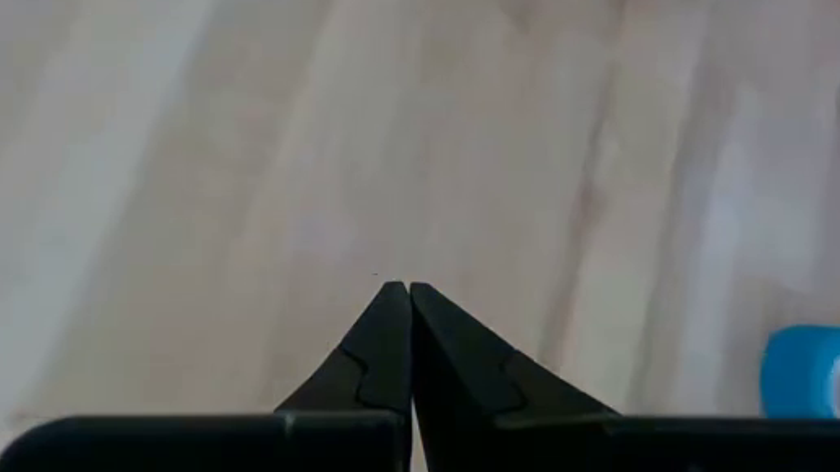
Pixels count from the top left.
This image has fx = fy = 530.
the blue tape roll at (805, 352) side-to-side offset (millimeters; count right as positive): +199
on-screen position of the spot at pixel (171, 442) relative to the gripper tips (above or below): below
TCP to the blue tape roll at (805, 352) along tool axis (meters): 0.111
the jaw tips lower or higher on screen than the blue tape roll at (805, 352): higher
